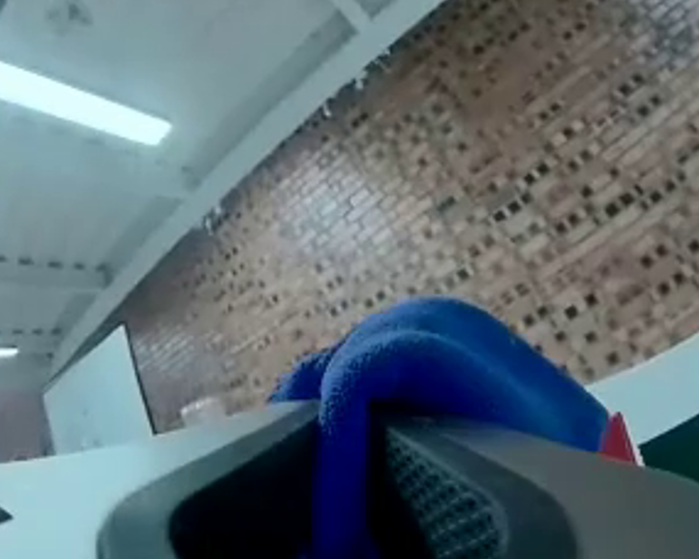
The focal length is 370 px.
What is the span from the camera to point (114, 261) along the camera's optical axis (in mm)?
3957

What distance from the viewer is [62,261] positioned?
140.00 inches

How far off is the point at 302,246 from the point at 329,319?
52.5cm

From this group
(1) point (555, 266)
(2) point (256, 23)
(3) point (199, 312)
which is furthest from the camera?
(3) point (199, 312)

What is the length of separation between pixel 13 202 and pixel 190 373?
2175 mm

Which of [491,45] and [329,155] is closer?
[491,45]

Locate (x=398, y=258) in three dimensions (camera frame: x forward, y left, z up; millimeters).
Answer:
(2107, -280, 116)

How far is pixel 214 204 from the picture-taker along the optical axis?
2.957m

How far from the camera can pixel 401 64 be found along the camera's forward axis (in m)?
2.138

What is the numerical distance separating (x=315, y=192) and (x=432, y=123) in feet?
2.934

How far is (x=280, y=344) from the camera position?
8.262 ft

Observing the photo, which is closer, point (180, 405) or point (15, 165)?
point (15, 165)

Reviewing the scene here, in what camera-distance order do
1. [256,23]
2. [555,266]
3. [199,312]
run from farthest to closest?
[199,312] → [256,23] → [555,266]

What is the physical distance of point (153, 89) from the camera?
2265mm

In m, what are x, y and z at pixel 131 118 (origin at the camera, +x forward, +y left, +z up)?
(1.846, 1.286, 0.906)

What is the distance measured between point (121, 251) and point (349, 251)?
10.081 ft

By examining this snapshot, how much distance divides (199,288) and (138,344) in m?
1.137

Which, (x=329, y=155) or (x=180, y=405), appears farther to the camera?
(x=180, y=405)

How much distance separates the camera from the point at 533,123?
1735mm

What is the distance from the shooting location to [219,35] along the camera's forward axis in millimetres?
2119

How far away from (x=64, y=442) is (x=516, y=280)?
10.351ft

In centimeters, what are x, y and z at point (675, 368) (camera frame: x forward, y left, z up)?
(133.8, -142.1, -44.2)

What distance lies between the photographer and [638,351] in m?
1.485
